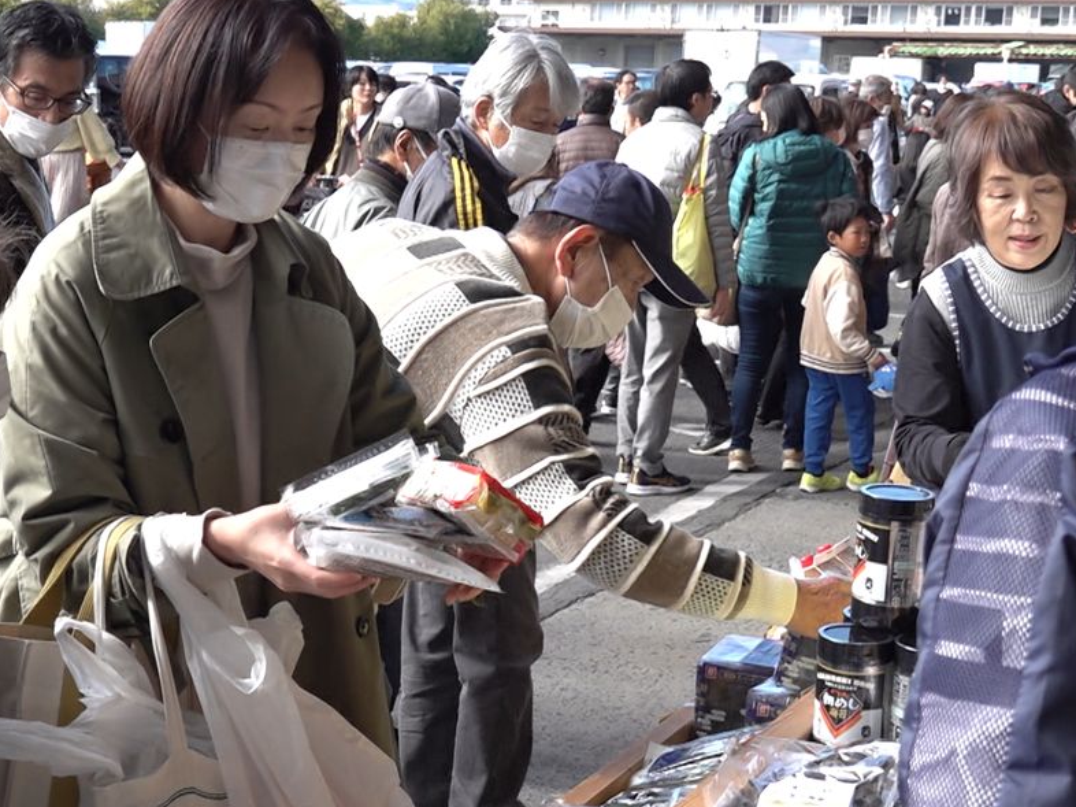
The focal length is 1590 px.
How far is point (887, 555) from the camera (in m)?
2.229
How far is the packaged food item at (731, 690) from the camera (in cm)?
270.7
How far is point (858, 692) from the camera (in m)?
2.168
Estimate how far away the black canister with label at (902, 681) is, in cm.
217.4
